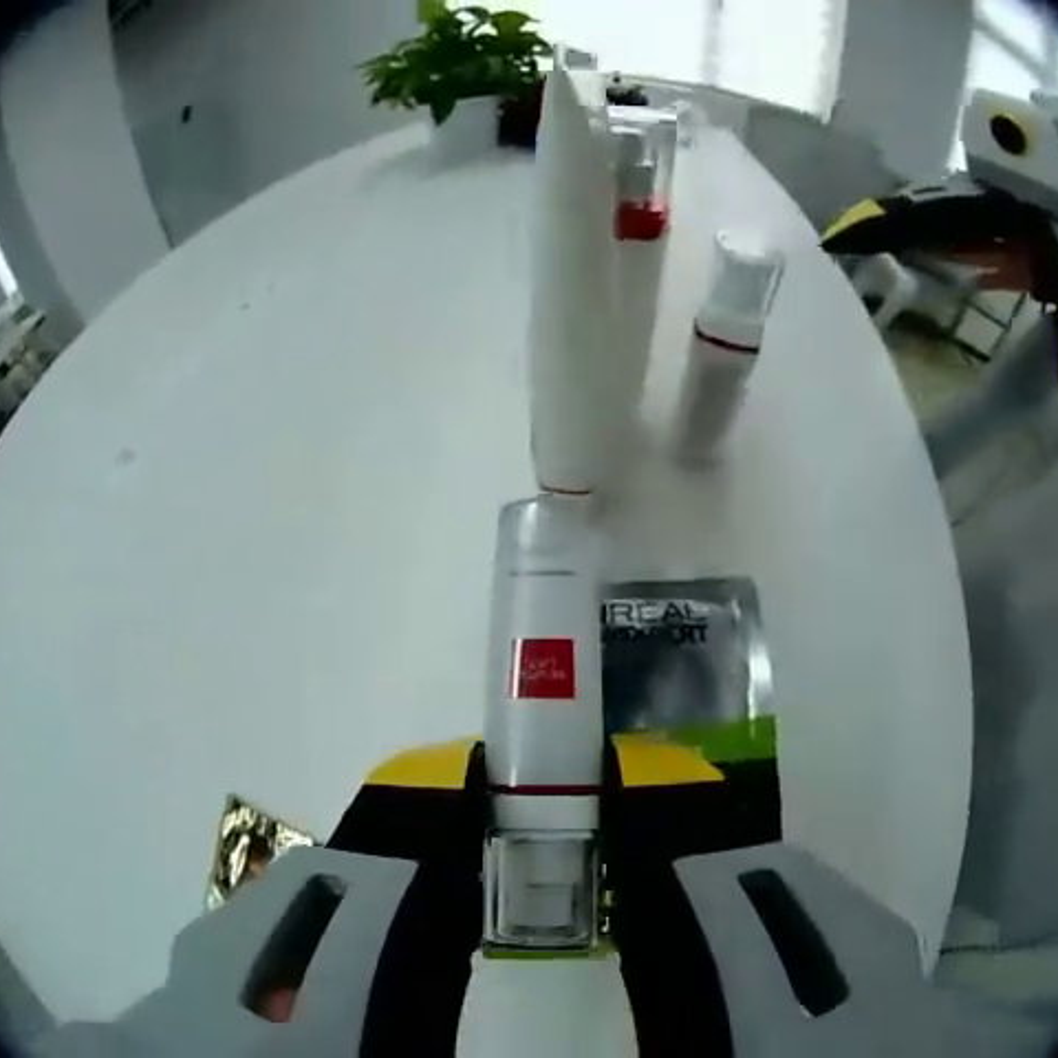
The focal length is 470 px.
> If you covered the half of the photo that doesn't show the small white bottle at x=730, y=320, which half would stay visible, left or right?
right
> In a top-bottom mirrored copy of this photo, which side shows the small white bottle at x=730, y=320, right or left?
right
